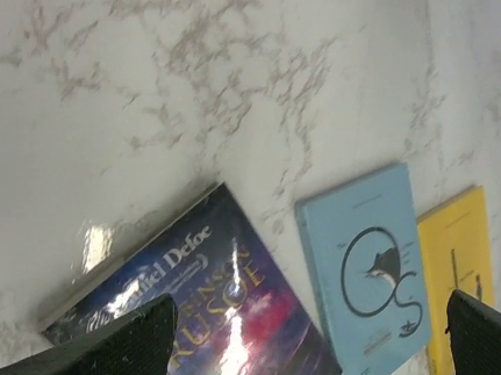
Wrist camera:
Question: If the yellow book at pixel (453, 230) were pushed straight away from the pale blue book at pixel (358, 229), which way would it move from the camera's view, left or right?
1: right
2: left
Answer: 1

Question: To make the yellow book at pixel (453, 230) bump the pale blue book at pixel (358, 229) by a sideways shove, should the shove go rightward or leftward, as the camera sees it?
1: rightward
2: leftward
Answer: 2

